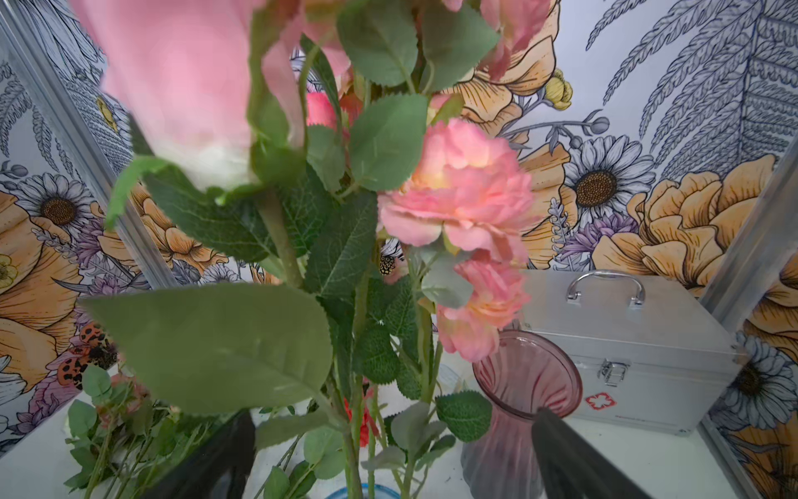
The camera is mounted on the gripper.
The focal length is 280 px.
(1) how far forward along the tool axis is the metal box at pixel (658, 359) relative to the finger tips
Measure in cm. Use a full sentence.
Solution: Looking down the gripper's axis, the fingertips are behind the metal box at pixel (658, 359) by 21.0 cm.
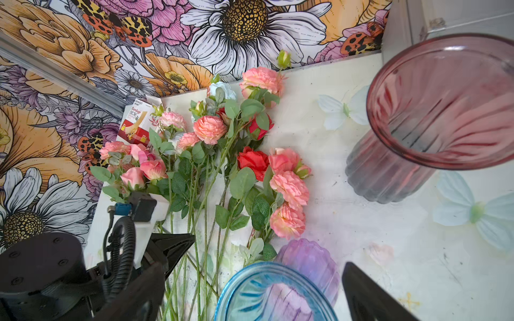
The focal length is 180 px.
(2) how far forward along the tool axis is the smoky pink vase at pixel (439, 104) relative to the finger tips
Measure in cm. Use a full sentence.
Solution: Looking down the gripper's axis, the fingertips are behind the smoky pink vase at pixel (439, 104) by 10.0 cm.
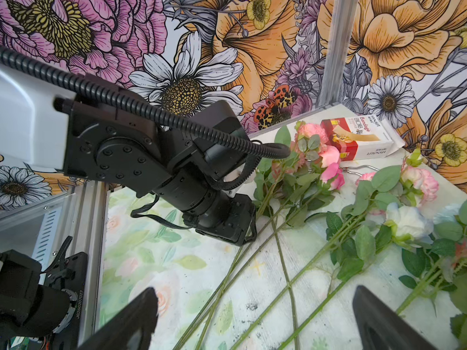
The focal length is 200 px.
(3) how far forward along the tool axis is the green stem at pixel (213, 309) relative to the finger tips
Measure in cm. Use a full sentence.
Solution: Looking down the gripper's axis, the fingertips are behind the green stem at pixel (213, 309) by 13.1 cm.
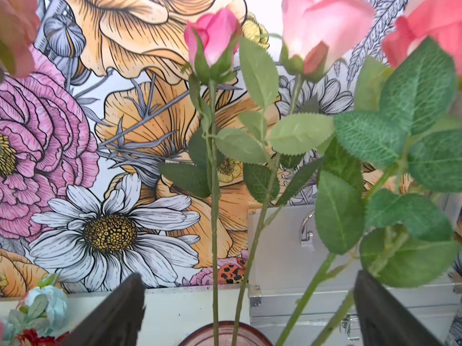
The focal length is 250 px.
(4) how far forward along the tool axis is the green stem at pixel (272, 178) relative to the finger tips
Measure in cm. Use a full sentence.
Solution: Looking down the gripper's axis, the fingertips are behind the green stem at pixel (272, 178) by 9.7 cm.
